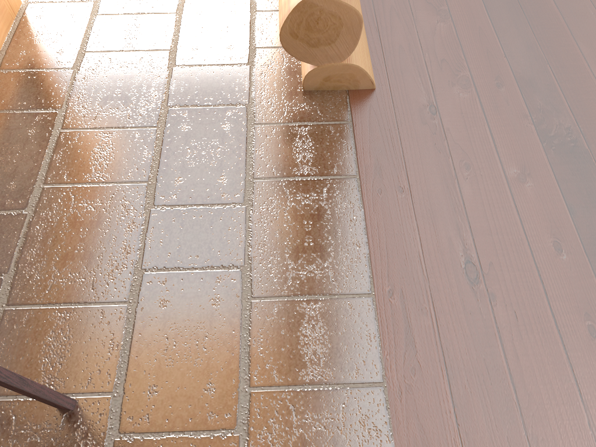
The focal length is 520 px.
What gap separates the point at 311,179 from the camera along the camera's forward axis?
2.02m

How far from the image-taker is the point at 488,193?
198cm

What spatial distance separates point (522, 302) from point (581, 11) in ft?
5.84

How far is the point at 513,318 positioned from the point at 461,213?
43cm

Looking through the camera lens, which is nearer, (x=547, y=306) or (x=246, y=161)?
(x=547, y=306)

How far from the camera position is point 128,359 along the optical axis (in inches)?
63.6

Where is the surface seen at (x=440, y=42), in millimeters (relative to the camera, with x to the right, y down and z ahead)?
(695, -882, 2512)

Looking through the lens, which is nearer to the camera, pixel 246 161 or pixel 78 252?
pixel 78 252

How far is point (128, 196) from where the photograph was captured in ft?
6.50

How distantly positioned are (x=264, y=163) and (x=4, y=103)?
1.21m

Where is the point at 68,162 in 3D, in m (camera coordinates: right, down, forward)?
(-0.93, -0.25, 2.08)

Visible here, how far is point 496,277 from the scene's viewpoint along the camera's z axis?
1776 mm

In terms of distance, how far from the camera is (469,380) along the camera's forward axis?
158 cm

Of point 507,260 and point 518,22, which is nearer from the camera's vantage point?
point 507,260

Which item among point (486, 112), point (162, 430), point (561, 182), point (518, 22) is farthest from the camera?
point (518, 22)

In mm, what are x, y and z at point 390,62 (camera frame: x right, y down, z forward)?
(434, -756, 2426)

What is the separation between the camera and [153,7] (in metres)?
2.68

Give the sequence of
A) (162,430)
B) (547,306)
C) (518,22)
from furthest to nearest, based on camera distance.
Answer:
(518,22) > (547,306) > (162,430)

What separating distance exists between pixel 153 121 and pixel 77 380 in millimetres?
1111

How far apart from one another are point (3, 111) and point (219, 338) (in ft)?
4.81

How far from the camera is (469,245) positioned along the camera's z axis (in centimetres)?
185

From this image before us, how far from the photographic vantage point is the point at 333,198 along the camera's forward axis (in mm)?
1972

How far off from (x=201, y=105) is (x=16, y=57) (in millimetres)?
973
